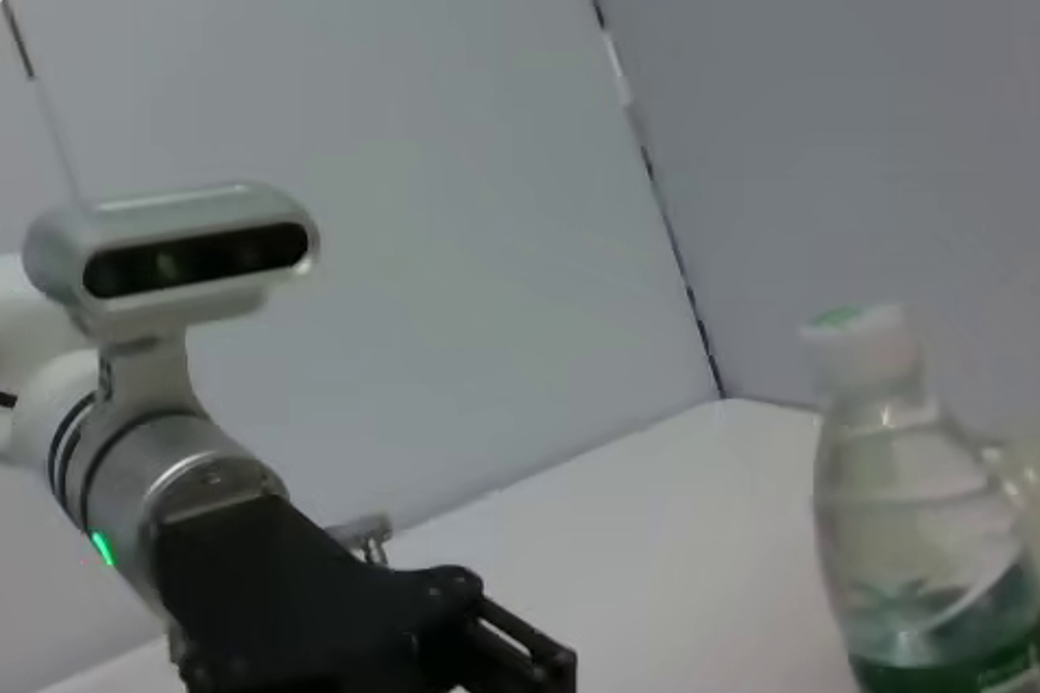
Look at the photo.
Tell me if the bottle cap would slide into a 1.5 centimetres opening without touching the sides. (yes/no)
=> no
